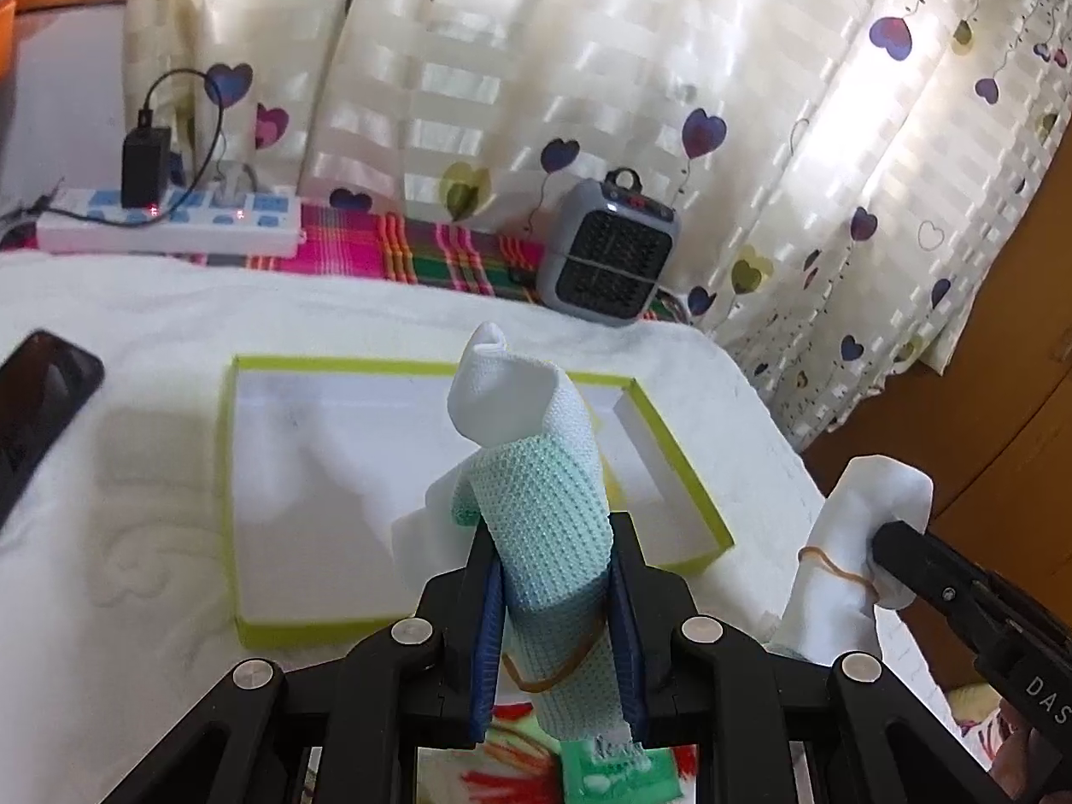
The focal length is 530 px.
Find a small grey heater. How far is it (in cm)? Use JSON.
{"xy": [611, 238], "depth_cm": 45.9}
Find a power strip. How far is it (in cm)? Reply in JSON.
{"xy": [245, 223], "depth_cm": 37.0}
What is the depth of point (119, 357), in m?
0.240
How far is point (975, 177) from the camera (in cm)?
59.7
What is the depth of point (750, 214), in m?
0.584
